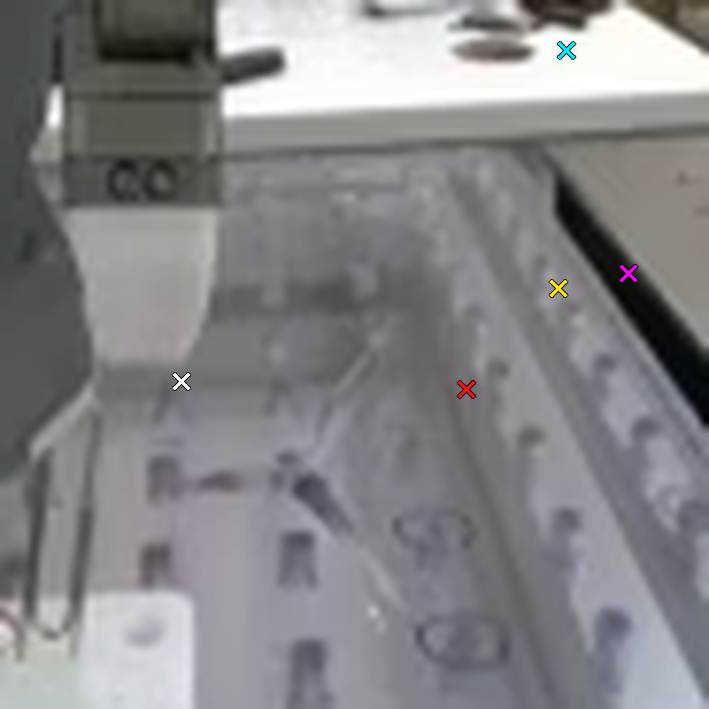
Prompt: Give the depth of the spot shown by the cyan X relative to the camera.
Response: About 759mm.

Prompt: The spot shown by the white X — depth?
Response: About 245mm.

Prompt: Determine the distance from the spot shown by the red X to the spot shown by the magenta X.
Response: About 81mm.

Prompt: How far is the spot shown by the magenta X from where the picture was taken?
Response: About 298mm.

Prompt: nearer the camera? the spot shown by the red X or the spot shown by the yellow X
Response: The spot shown by the red X.

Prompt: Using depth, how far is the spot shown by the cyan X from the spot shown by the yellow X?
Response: About 516mm.

